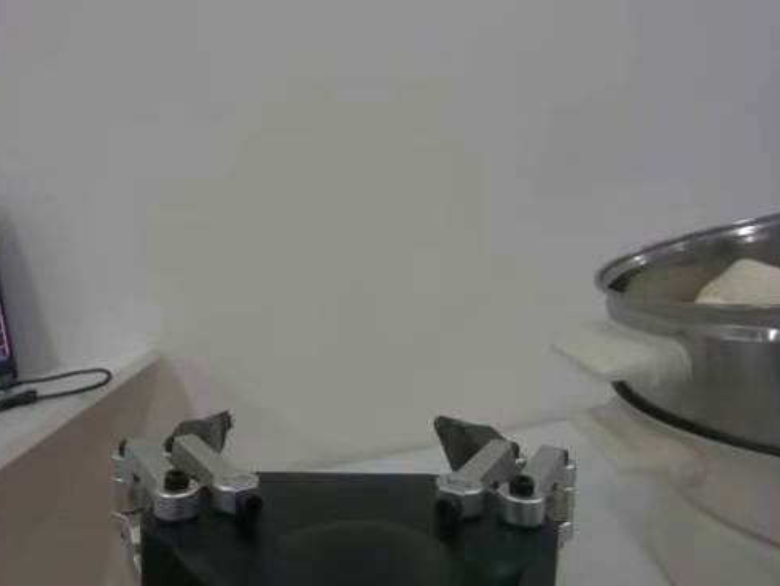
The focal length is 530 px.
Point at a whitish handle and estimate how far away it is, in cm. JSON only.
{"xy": [618, 352], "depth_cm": 29.9}
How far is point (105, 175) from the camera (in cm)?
67.2
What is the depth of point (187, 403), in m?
0.692
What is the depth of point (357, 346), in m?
0.654
